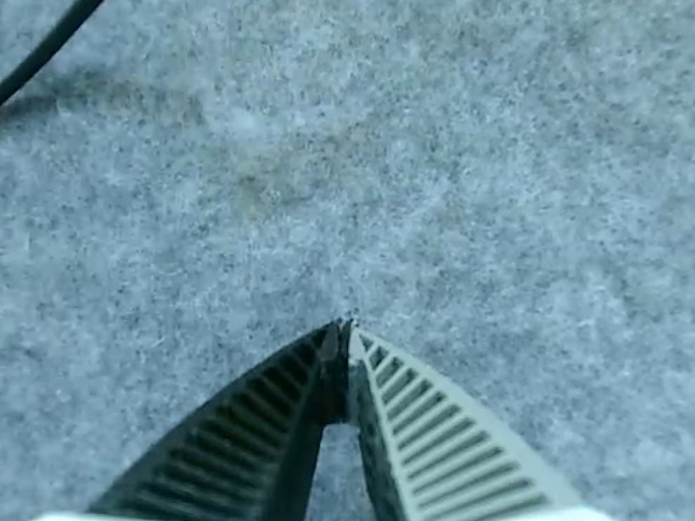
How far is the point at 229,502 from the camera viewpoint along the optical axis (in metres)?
0.083

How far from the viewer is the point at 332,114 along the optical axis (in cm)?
13.1

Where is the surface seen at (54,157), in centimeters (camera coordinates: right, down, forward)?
(-6.6, -2.3, 14.6)

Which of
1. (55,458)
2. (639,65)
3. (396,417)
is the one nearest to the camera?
(396,417)

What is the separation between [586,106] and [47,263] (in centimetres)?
12.0

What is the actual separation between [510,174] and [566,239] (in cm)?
1.6

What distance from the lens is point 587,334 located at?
0.119m

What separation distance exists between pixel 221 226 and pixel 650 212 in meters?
0.086

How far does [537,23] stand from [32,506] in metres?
0.150

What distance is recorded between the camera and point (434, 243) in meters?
0.126

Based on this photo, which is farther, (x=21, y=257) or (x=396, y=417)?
(x=21, y=257)

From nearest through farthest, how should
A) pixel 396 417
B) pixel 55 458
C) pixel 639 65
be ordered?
pixel 396 417
pixel 639 65
pixel 55 458

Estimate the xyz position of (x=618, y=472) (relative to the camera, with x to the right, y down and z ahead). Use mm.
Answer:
(50, 39, 117)

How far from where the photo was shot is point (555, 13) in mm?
121

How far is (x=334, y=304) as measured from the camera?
13.1 centimetres

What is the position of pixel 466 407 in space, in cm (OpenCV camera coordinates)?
(1.8, 2.2, 9.6)

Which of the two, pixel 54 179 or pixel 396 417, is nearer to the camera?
pixel 396 417

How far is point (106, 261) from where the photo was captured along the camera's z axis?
143 millimetres

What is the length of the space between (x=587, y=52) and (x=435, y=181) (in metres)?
0.037

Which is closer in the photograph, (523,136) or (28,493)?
(523,136)

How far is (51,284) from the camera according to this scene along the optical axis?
0.479 feet

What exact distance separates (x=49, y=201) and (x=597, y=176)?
118 mm

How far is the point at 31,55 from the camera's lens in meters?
0.144
